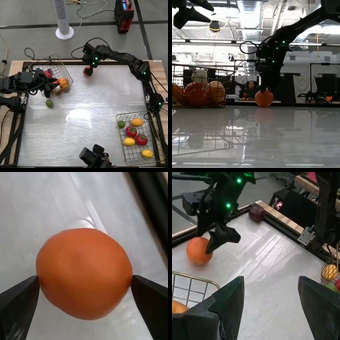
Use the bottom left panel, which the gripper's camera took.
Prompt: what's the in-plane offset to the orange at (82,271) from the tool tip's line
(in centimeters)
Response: 0.3 cm to the left, 1.3 cm up

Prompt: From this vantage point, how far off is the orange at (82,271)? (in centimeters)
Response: 9.7 cm

